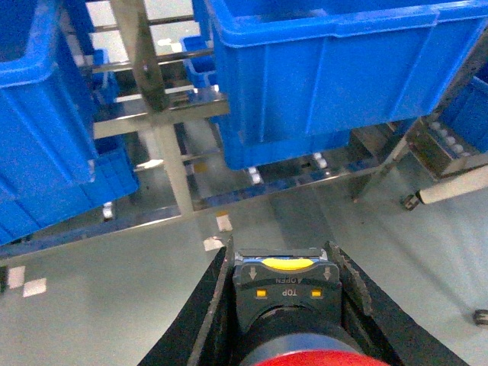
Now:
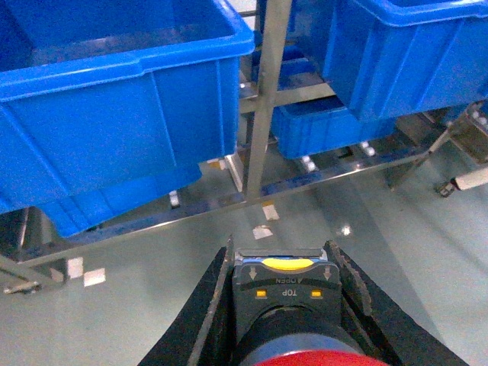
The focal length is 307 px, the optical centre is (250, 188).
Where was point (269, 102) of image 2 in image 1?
[165, 119]
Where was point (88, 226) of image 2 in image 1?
[11, 239]
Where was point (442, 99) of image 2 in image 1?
[339, 121]
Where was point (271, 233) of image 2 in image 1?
[221, 245]
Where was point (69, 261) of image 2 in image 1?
[11, 269]
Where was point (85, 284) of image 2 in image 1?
[25, 294]
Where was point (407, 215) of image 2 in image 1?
[368, 228]
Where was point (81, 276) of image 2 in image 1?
[21, 286]
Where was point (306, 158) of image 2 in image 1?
[253, 169]
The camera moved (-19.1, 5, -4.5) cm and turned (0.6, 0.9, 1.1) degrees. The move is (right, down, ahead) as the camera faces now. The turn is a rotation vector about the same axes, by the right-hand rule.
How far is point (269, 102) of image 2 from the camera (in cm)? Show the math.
In image 1: (165, 119)
Lens distortion: small
With the camera's turn undone = (165, 119) rotated by (-0.6, -0.9, -1.1) degrees = (159, 124)
Parallax in x = 159 - 269 = -110 px
Pixels from centre = 159 - 250 = -91 px
Depth = (focal length * move right - pixels from centre * move ahead) / parallax = (307 * (-19.1) - (-91) * (-4.5)) / (-110) = (-5863.7 - 409.5) / (-110) = -6273.2 / (-110) = 57.0 cm
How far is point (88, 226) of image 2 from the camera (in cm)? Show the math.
In image 1: (11, 239)
Lens distortion: small
With the camera's turn undone = (11, 239) rotated by (-0.6, -0.9, -1.1) degrees = (4, 248)
Parallax in x = 4 - 88 = -84 px
Pixels from centre = 4 - 250 = -246 px
Depth = (focal length * move right - pixels from centre * move ahead) / parallax = (307 * (-19.1) - (-246) * (-4.5)) / (-84) = (-5863.7 - 1107) / (-84) = -6970.7 / (-84) = 83.0 cm
